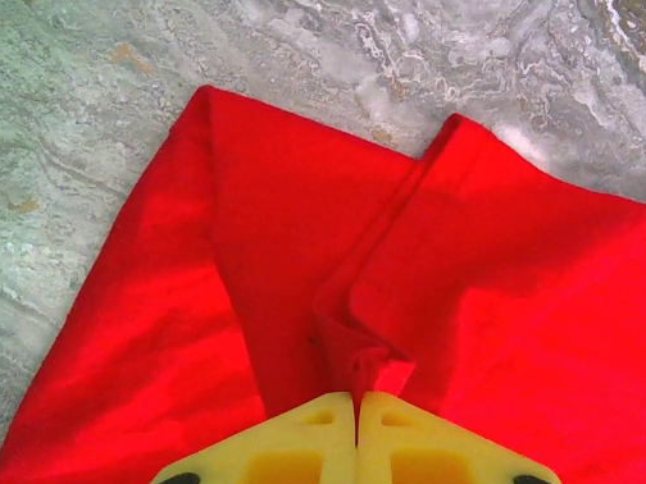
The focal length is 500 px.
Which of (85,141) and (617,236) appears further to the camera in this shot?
(617,236)

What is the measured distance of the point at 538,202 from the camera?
0.21 m

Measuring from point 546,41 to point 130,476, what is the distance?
241 millimetres

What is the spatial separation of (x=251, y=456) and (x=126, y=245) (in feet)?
0.42

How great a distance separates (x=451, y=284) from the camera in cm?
20.1

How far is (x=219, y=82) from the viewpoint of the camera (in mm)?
185

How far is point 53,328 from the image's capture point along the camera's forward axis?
18.4 centimetres

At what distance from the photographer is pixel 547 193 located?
209 millimetres

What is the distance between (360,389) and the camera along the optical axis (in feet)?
0.29

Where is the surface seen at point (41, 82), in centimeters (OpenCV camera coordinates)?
(-9.6, -5.4, 17.4)

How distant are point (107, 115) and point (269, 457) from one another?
14.8cm

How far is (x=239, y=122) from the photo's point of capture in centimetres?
18.2

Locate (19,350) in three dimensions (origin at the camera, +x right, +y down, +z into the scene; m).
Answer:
(-0.107, 0.038, 0.183)

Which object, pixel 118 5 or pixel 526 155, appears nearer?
pixel 118 5

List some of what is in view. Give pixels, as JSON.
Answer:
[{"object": "red t-shirt", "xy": [368, 369]}]

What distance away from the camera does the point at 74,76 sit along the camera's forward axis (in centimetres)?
17.6

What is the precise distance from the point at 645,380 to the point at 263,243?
0.19 metres
